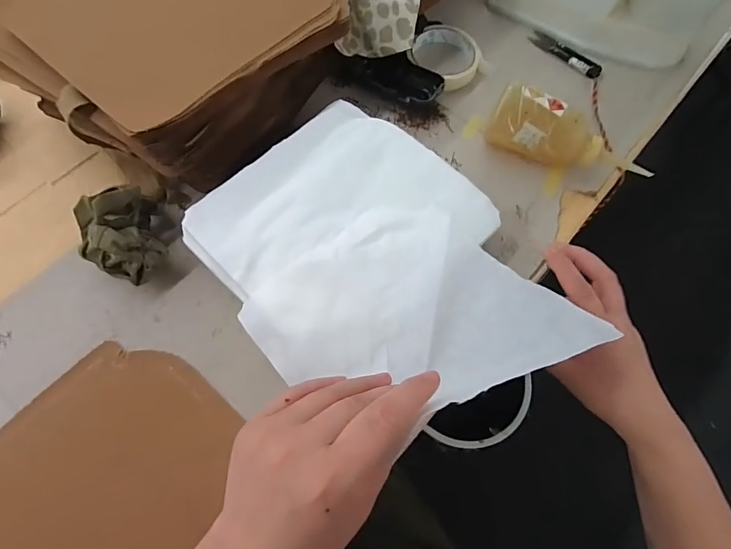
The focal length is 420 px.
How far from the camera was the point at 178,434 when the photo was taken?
0.39m

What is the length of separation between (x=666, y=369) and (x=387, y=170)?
1.65m

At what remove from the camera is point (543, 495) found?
787 mm

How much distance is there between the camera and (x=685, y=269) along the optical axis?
1.58 metres

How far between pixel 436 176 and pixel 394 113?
14.0 centimetres

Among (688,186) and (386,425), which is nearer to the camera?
(386,425)

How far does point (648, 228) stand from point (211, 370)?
1.84 meters

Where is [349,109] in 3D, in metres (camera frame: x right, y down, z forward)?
(-0.017, -0.175, 0.447)

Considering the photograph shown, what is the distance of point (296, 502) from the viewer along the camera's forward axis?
195 millimetres

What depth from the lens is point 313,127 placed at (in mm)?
423

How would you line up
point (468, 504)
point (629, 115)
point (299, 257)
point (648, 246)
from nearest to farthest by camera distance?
point (299, 257) < point (629, 115) < point (468, 504) < point (648, 246)

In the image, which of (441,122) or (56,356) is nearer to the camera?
(56,356)

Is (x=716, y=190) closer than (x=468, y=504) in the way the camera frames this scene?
No

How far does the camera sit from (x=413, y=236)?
37.6 cm

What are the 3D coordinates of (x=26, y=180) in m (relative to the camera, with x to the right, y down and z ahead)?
(-0.373, -0.104, 0.463)

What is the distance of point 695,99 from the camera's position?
156.9 cm

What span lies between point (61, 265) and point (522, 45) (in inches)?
23.66

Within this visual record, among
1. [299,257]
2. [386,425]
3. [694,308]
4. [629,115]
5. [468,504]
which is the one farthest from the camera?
[694,308]

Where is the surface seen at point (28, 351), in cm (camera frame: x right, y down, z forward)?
(-31.5, 7.2, 39.4)

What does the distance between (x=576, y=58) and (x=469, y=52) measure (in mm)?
133

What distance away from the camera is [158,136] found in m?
0.36

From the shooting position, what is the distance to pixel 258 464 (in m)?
0.21

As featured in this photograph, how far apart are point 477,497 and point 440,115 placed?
718 mm
